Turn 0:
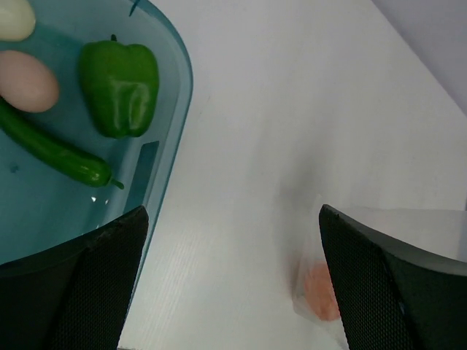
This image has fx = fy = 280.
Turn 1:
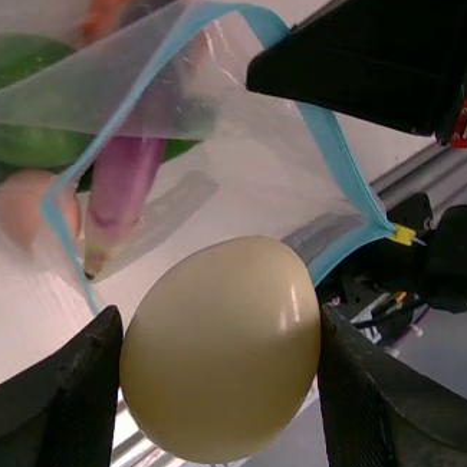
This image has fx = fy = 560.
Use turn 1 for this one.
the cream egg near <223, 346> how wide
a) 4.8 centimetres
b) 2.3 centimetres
a
